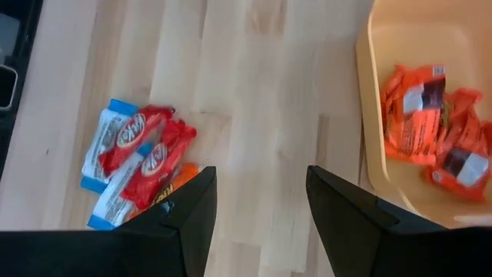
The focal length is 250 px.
Considering only the image's vertical axis, the way the orange candy packet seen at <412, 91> lies from the orange bin seen at <420, 31> is down.
Looking at the gripper, you'd find the orange candy packet off to the right in this shot.
From the orange bin seen at <420, 31>, the jaws are off to the left as seen in the photo.
